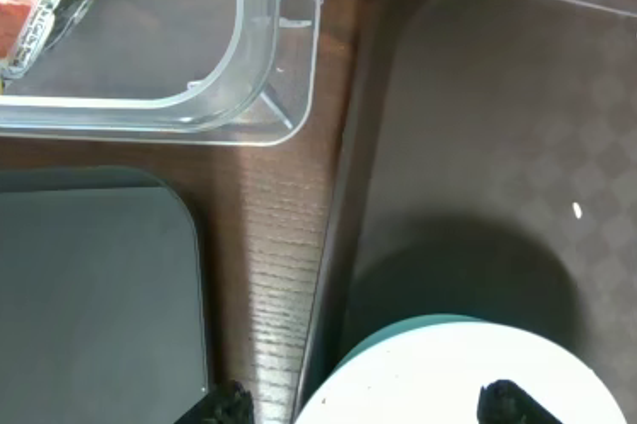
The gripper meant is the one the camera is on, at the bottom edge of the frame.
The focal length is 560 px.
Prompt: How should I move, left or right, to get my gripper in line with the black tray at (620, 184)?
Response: Going by the photo, right.

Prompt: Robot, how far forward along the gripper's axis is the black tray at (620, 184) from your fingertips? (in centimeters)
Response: Looks like 13 centimeters.

